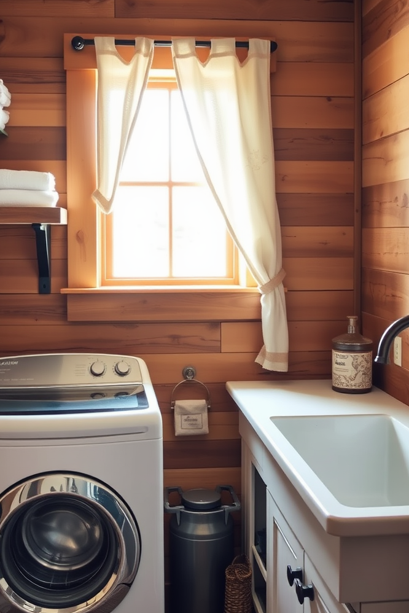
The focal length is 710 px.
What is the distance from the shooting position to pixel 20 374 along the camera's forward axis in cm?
245

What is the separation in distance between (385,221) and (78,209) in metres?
1.12

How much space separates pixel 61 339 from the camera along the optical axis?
267cm

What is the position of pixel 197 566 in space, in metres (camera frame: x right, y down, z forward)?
(-0.03, 0.91, 2.49)

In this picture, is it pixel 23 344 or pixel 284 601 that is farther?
pixel 23 344

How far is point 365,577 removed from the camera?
1.39 m

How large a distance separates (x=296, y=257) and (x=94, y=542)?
128 cm

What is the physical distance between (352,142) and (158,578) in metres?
1.72

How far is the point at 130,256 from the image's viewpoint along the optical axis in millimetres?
2769

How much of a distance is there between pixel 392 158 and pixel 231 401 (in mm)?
1080

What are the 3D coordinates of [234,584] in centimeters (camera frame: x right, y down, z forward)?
(11, 97, 246)

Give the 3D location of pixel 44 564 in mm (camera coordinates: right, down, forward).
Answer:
(-487, 784, 2149)

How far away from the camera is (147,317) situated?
267 centimetres

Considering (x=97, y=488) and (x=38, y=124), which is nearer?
(x=97, y=488)

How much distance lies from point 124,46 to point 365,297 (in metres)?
1.30

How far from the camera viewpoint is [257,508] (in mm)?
2485

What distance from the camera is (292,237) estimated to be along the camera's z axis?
2729mm

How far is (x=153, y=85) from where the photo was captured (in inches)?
107

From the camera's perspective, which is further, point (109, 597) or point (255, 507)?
point (255, 507)

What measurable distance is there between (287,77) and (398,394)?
1251 millimetres

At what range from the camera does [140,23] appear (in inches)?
103
